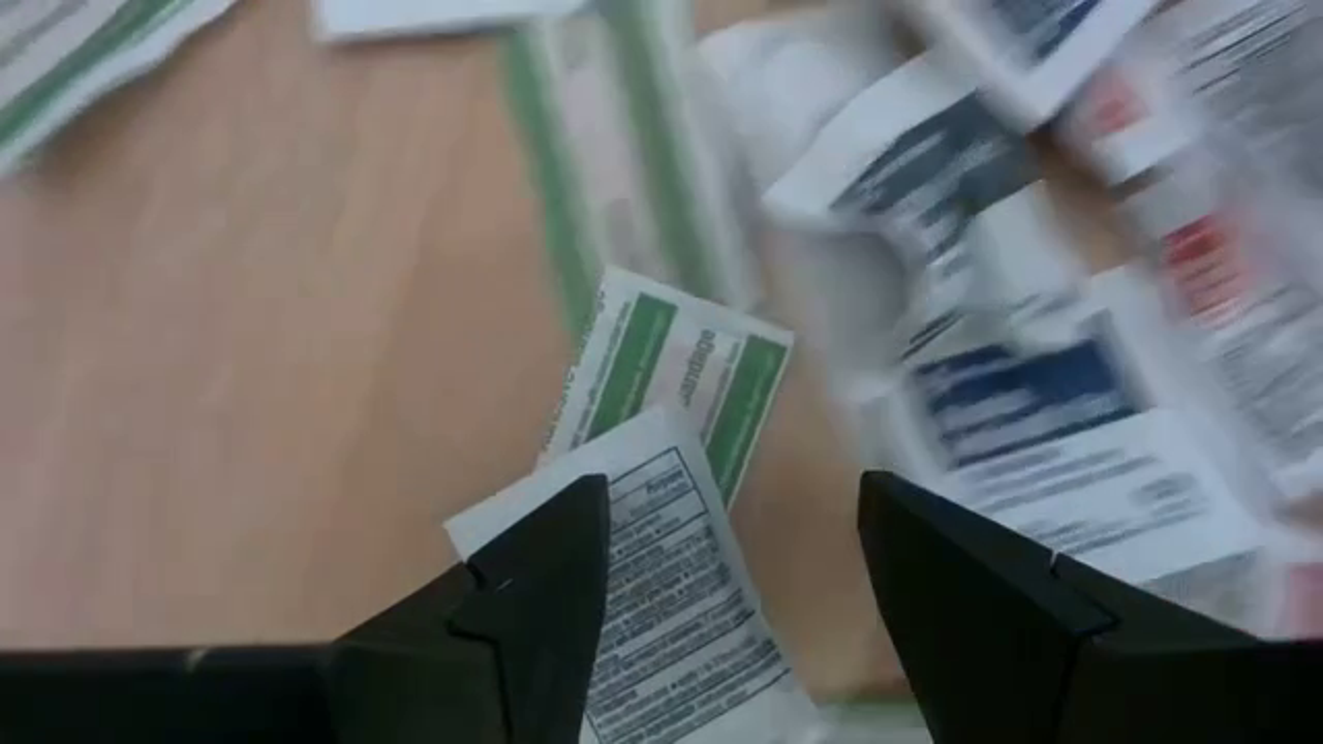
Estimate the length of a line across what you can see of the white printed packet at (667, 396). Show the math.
Actual size ≈ 3.3 cm
Endpoints: (576, 363), (760, 431)
Size in the image = sqrt((760 - 576)^2 + (431 - 363)^2) = 196 px
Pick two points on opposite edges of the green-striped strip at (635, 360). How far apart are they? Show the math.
Actual size ≈ 2.3 cm
Endpoints: (611, 429), (657, 300)
Size in the image = sqrt((657 - 611)^2 + (429 - 300)^2) = 137 px
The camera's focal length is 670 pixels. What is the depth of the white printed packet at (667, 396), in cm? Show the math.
Depth = focal length * actual size / size in the image = 670 * 3.3 / 196 = 11.3 cm
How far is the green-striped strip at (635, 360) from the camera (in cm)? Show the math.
Depth = focal length * actual size / size in the image = 670 * 2.3 / 137 = 11.2 cm
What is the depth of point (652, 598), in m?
0.106
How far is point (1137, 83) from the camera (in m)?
0.116
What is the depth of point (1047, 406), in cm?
11.1
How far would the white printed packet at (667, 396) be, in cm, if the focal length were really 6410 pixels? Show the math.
Depth = focal length * actual size / size in the image = 6410 * 3.3 / 196 = 107.9 cm
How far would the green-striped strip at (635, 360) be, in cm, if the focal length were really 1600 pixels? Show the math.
Depth = focal length * actual size / size in the image = 1600 * 2.3 / 137 = 26.9 cm
